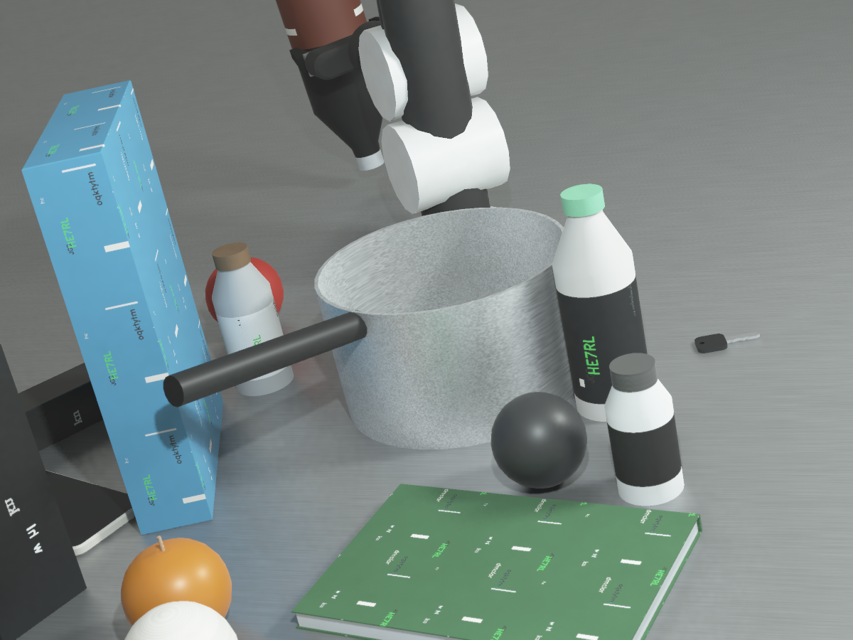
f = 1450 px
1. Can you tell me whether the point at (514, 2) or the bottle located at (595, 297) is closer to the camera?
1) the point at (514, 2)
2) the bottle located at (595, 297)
2
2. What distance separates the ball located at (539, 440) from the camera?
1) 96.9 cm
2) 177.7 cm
1
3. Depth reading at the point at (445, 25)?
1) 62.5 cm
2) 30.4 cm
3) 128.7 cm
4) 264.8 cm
3
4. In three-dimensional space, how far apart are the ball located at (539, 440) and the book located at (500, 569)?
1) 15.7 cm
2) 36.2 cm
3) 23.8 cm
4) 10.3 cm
4
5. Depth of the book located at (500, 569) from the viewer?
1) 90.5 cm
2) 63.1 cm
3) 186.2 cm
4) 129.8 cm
1
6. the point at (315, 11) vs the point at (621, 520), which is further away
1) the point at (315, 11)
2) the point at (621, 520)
1
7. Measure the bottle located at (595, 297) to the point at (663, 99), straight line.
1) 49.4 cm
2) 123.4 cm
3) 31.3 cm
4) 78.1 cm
4
